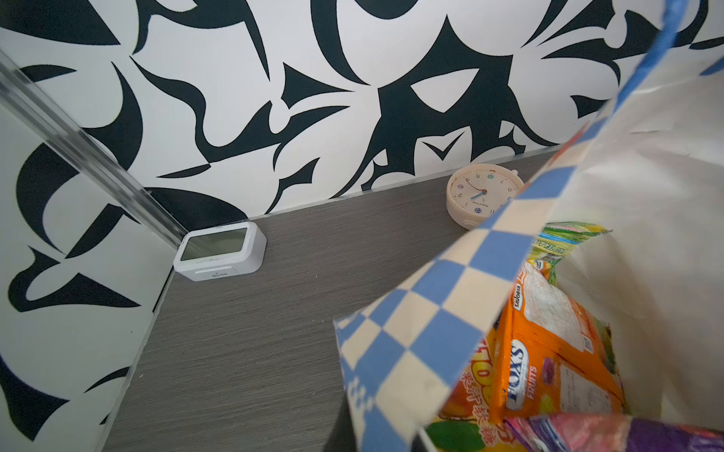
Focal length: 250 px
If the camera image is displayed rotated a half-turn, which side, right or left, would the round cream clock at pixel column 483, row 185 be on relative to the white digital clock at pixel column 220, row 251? Left.
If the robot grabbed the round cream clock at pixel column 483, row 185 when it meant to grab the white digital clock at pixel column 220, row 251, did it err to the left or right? Right.
